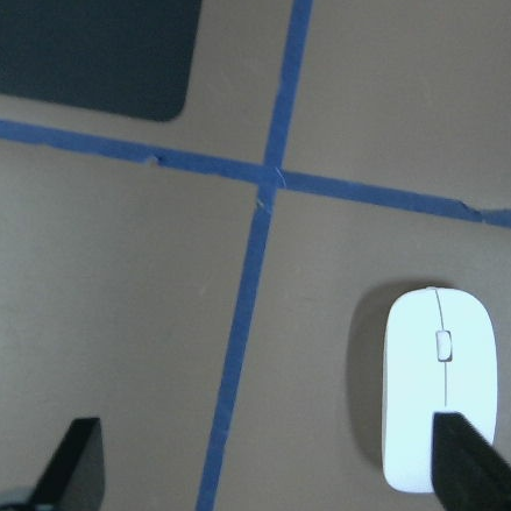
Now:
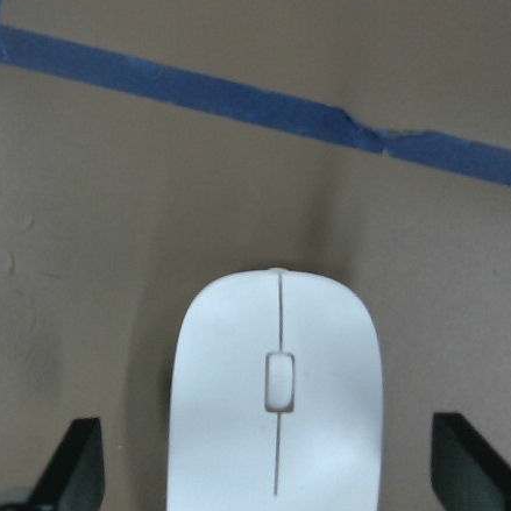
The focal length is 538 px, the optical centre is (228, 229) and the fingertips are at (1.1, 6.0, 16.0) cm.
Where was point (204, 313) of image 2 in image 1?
[399, 311]
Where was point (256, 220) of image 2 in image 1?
[415, 263]
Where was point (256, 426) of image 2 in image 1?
[433, 369]
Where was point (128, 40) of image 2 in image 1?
[348, 172]
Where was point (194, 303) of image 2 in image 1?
[393, 307]
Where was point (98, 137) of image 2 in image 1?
[332, 224]
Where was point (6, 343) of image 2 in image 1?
[281, 339]
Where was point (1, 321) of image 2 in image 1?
[278, 326]
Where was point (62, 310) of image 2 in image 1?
[311, 318]
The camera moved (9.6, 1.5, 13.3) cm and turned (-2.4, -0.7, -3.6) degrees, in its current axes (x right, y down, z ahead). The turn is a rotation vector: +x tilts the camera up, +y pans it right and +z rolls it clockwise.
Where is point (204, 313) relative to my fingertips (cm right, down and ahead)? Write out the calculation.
Same point in image 1: (399, 311)
Lens distortion: small
Corrected for the turn = (399, 311) rotated by (2.4, 0.7, 3.6) degrees = (400, 299)
Disparity in x = 400 - 204 = 196 px
Pixels from centre = 400 - 228 = 172 px
Depth = (focal length × move right - pixels from centre × move ahead) / disparity = (538 × 9.6 - 172 × 13.3) / 196 = (5164.8 - 2287.6) / 196 = 2877.2 / 196 = 14.7 cm
Right of the camera = (x - centre x) × depth / focal length = (204 - 228) × 14.7 / 538 = -0.7 cm
Down from the camera = (y - centre y) × depth / focal length = (313 - 229) × 14.7 / 538 = 2.3 cm
From the fingertips = (right, down, depth) - fingertips = (-0.7, 2.3, 14.7) - (1.1, 6.0, 16.0) = (-1.8, -3.7, -1.3) cm
Is that point where the fingertips would close? no
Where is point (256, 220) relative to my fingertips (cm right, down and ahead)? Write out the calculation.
Same point in image 1: (415, 263)
Lens distortion: small
Corrected for the turn = (415, 263) rotated by (2.4, 0.7, 3.6) degrees = (420, 252)
Disparity in x = 420 - 256 = 164 px
Pixels from centre = 420 - 228 = 192 px
Depth = (focal length × move right - pixels from centre × move ahead) / disparity = (538 × 9.6 - 192 × 13.3) / 164 = (5164.8 - 2553.6) / 164 = 2611.2 / 164 = 15.9 cm
Right of the camera = (x - centre x) × depth / focal length = (256 - 228) × 15.9 / 538 = 0.8 cm
Down from the camera = (y - centre y) × depth / focal length = (220 - 229) × 15.9 / 538 = -0.3 cm
From the fingertips = (right, down, depth) - fingertips = (0.8, -0.3, 15.9) - (1.1, 6.0, 16.0) = (-0.3, -6.3, -0.1) cm
Is that point where the fingertips would close? no
